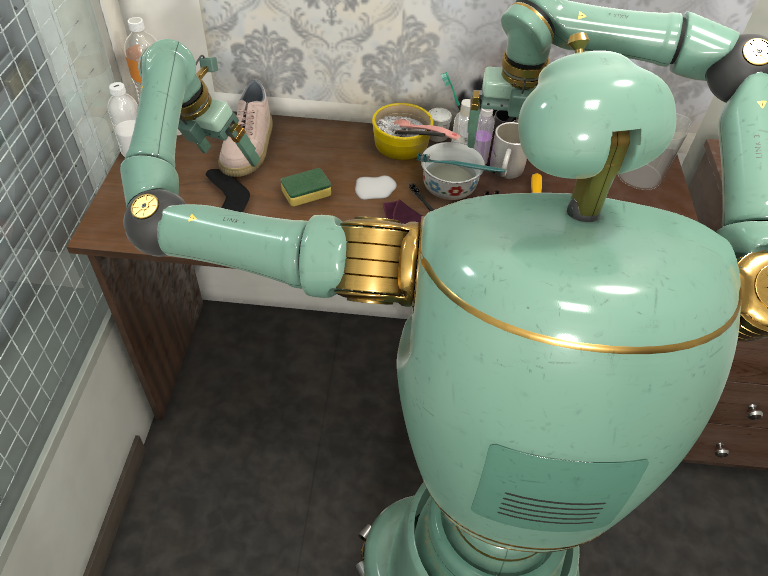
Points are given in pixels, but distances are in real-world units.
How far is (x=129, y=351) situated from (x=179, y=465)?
1.227 feet

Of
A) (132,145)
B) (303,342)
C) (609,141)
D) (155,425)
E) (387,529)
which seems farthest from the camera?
(303,342)

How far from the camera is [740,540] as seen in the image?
177.8cm

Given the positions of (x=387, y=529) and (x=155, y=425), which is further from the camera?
(x=155, y=425)

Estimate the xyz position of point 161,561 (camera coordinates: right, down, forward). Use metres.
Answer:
(-0.553, 0.679, 1.686)

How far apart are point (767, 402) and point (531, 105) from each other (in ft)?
4.165

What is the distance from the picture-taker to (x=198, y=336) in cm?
214.5

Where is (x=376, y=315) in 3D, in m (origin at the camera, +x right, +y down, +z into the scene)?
(-0.025, 0.090, 2.224)

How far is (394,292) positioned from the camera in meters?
0.824

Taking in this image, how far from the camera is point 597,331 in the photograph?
669 mm

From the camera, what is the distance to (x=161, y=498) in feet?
5.881

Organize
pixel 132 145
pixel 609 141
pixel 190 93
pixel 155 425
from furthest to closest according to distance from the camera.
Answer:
pixel 155 425 → pixel 190 93 → pixel 132 145 → pixel 609 141

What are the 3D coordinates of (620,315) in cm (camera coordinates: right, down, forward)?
(23.3, 2.7, 67.0)

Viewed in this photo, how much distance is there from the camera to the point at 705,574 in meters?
1.716

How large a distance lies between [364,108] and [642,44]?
0.825 meters

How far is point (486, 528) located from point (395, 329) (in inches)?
51.72

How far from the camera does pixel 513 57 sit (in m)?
0.982

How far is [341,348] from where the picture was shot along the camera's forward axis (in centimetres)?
213.5

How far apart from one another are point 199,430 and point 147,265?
511mm

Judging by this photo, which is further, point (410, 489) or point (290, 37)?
point (410, 489)

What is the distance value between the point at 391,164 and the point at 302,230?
747 mm

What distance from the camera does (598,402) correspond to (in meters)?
0.693

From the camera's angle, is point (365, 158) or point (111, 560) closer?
point (365, 158)
